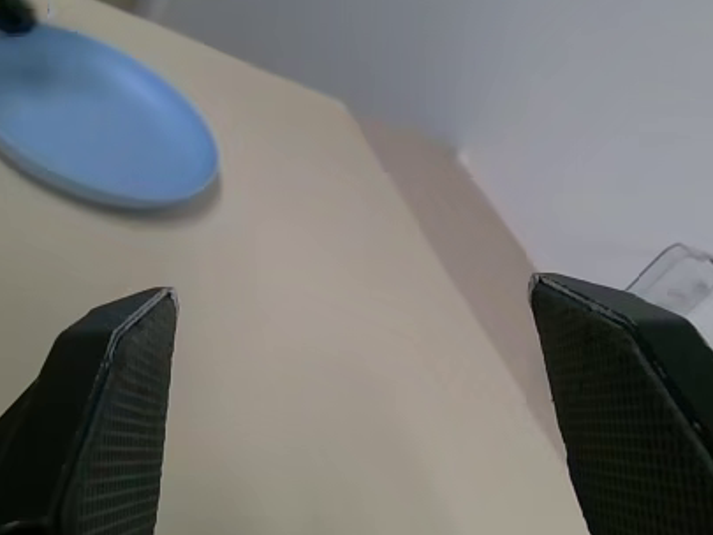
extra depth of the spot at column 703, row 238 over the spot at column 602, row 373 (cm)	61.4
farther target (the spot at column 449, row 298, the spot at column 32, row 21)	spot at column 449, row 298
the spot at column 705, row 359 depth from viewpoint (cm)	7.3
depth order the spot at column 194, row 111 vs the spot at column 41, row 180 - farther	spot at column 194, row 111
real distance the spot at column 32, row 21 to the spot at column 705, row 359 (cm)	49.6
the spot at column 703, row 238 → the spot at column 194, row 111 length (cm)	49.4
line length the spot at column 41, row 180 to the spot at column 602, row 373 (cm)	40.0
